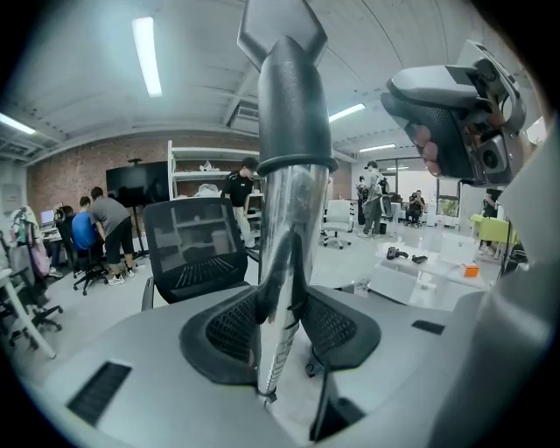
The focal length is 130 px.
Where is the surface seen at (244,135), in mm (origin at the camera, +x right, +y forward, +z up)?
(-891, 3057, 2267)

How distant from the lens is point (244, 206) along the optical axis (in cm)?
234.7

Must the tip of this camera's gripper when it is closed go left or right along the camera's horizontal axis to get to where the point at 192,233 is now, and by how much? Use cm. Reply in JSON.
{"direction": "left", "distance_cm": 47.5}

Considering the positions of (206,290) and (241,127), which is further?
(241,127)

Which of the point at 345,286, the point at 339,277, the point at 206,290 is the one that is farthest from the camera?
the point at 339,277

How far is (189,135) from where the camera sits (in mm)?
2356

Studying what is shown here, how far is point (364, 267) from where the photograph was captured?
5.657ft

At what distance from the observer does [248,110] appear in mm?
2240

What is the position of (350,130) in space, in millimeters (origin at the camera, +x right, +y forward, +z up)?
(2323, 3496, 2950)

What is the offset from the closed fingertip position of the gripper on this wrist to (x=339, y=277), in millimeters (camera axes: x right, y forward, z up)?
(787, 1448, -677)

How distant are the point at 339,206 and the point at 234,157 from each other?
257.5cm

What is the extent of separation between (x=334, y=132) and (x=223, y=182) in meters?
3.840

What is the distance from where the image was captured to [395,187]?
16.107ft

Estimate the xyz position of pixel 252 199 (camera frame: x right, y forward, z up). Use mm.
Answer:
(-663, 3287, 573)

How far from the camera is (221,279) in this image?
0.710 metres

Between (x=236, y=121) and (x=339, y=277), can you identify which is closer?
(x=339, y=277)

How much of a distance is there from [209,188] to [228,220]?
199.3 centimetres

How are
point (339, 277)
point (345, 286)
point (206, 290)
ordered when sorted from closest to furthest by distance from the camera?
point (206, 290) → point (345, 286) → point (339, 277)

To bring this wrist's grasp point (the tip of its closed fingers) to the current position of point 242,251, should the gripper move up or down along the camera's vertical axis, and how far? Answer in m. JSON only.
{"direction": "down", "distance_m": 0.126}

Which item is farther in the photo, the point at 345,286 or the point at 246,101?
the point at 246,101

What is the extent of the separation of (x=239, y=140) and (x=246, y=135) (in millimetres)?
251

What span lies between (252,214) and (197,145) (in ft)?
6.781

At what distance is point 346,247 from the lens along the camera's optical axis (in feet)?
8.257

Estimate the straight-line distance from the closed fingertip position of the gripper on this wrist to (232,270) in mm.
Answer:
733

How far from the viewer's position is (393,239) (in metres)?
2.717

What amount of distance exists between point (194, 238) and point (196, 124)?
3119 mm

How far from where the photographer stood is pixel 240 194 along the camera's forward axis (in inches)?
84.04
